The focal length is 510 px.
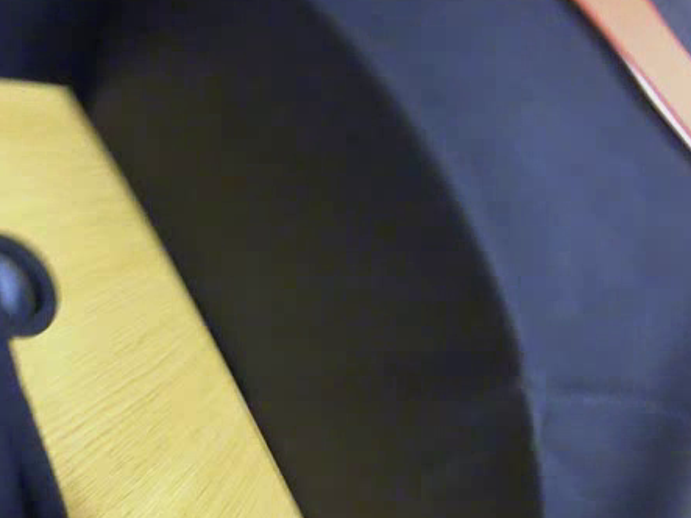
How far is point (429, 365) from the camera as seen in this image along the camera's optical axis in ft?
0.99

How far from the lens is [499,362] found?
29.1 centimetres

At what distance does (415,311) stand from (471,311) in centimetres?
3.4

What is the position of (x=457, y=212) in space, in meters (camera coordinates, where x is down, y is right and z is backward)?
(-0.030, 0.065, -0.279)

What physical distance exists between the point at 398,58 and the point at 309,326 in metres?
0.20

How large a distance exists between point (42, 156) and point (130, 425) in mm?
191

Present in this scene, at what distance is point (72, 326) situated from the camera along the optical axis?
0.22 metres

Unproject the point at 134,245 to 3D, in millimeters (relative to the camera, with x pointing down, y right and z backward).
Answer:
(-12, -138, -310)

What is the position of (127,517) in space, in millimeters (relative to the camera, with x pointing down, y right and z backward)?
(142, -96, -193)

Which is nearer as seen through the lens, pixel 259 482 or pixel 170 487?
pixel 170 487

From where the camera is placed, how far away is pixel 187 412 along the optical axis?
0.28 meters

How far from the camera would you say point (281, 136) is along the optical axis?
0.30 metres

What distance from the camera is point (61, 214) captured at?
0.826 feet

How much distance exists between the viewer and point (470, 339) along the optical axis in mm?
292

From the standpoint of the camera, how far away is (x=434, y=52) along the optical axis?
29.2 centimetres

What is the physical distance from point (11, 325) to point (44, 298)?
0.03 metres

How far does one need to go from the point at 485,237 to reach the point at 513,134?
81 mm

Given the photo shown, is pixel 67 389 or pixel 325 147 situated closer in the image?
pixel 67 389

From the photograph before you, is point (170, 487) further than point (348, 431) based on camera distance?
No

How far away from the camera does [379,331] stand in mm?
307

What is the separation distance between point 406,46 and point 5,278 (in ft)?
0.89
